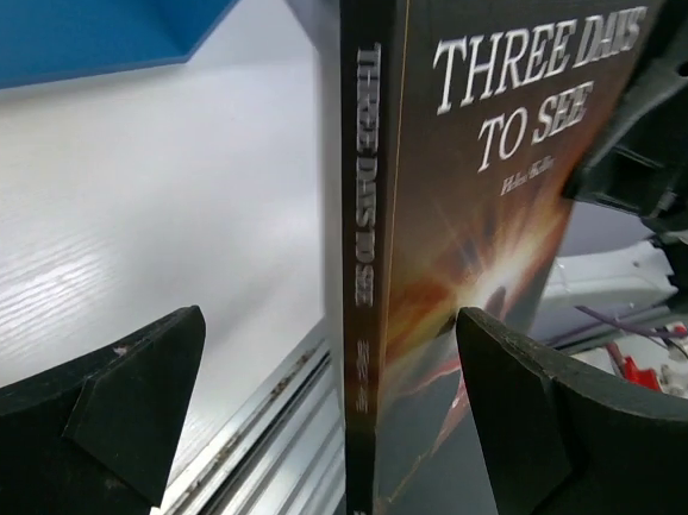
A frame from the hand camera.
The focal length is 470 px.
camera-nearest of pixel (435, 403) and pixel (42, 157) ... pixel (435, 403)
deeper object, pixel (188, 269) vs pixel (412, 464) ... pixel (188, 269)
d(pixel (412, 464), pixel (136, 81)) ... 427 mm
pixel (136, 81) distance from viewpoint ... 442 mm
measured depth of pixel (354, 366) ... 120 mm
sensor-to-pixel (221, 140) distance ... 496 mm
